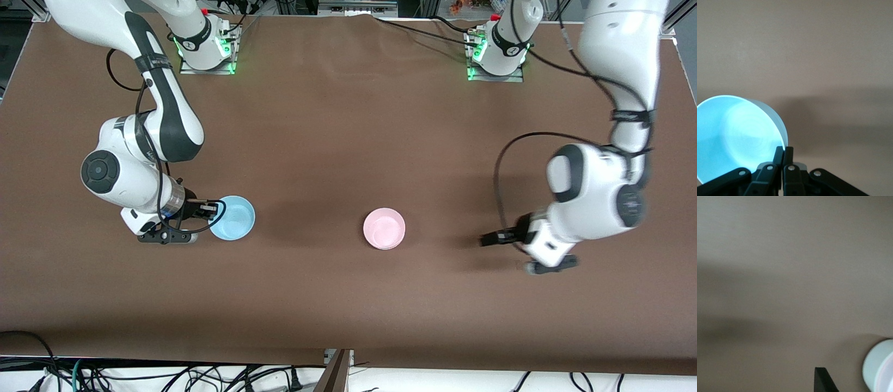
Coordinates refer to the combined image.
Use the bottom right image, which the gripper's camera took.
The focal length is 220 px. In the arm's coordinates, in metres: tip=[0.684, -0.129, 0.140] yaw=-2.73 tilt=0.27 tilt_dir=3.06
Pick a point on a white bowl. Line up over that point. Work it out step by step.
White bowl: at (881, 368)
Spot straight below the gripper: (730, 311)
Error right in the picture ≈ 0.222 m
Error up in the picture ≈ -0.102 m
Picture right, in the arm's axes = (cos(yaw), sin(yaw)) = (cos(-2.73), sin(-2.73)) = (-0.916, -0.400)
Picture up, in the arm's axes = (-sin(yaw), cos(yaw)) = (0.400, -0.916)
Move = error right × picture right + error up × picture up = 0.222 × (-0.916, -0.400) + (-0.102) × (0.400, -0.916) = (-0.244, 0.005) m
Goal = tip + move = (0.684, -0.129) + (-0.244, 0.005) = (0.440, -0.124) m
Distance to move = √((-0.244)² + 0.005²) = 0.244 m
Already lined up (within 0.02 m)? 0.244 ≥ 0.02, so no
